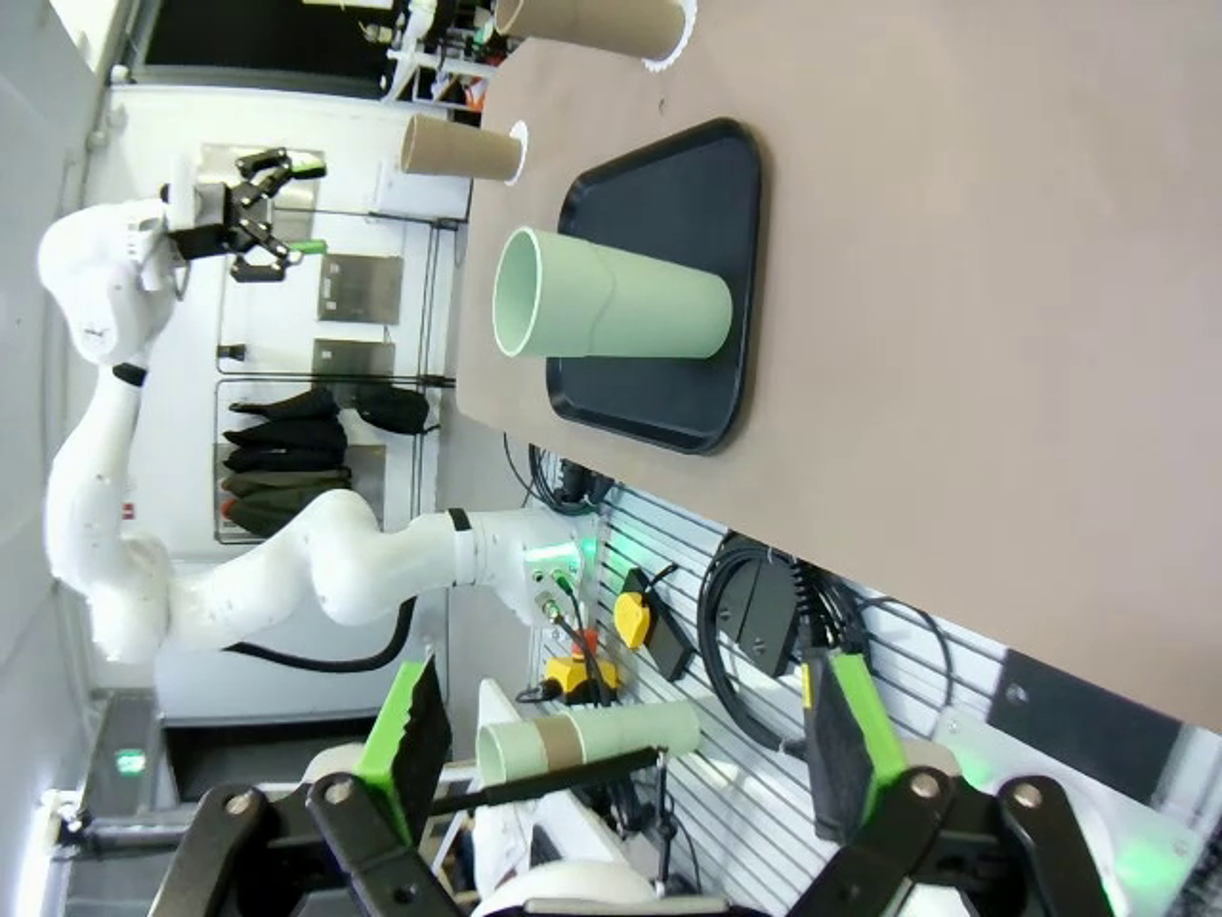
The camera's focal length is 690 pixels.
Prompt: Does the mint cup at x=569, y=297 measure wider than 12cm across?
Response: No.

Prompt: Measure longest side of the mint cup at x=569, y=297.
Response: It's about 17.2cm long.

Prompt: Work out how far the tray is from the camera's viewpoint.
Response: Somewhere near 55.6cm.

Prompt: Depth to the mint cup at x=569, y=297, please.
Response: Its depth is about 42.0cm.

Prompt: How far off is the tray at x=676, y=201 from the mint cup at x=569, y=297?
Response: About 20.1cm, straight-line.

